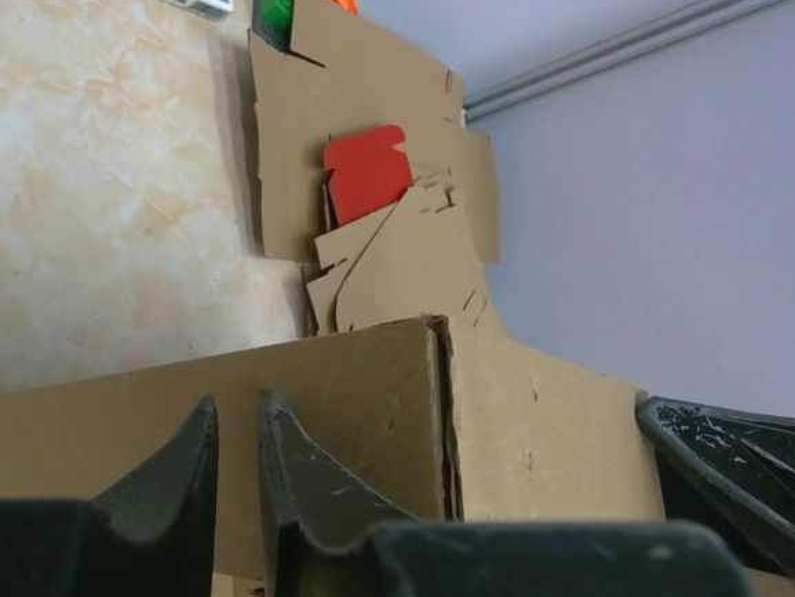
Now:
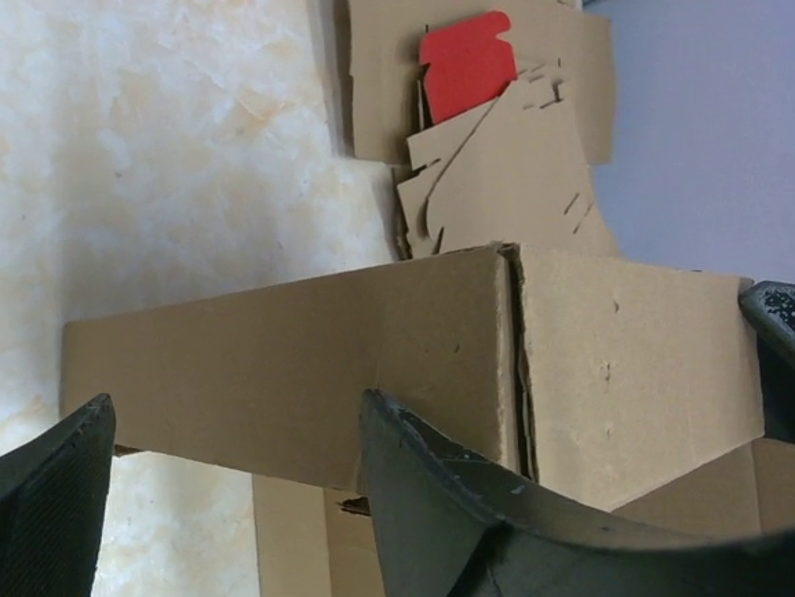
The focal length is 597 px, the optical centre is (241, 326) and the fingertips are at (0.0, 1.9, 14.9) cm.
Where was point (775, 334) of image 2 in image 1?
[670, 447]
